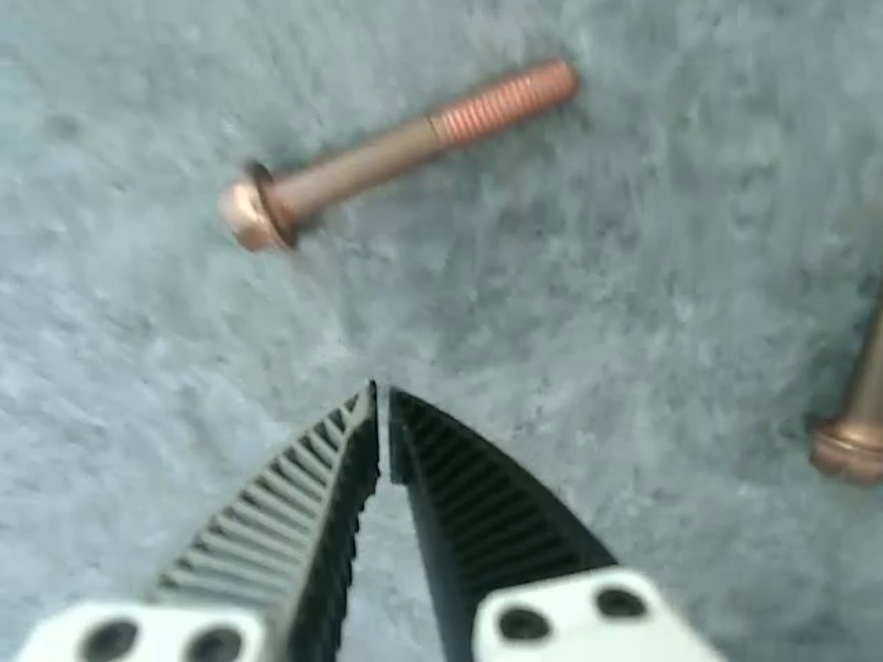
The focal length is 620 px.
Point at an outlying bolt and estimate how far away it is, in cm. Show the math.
Pixel: (393, 149)
Opposite edges: (225, 220), (551, 108)
Span in the image = √((551 − 225)² + (220 − 108)²) = 345 px
Physical span ≈ 7.1 cm
Distance from the camera = focal length × physical span ÷ span in the image = 620 × 7.1 ÷ 345 = 12.8 cm
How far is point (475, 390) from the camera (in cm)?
14.7
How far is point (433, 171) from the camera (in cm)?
13.0
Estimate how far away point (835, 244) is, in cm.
13.1
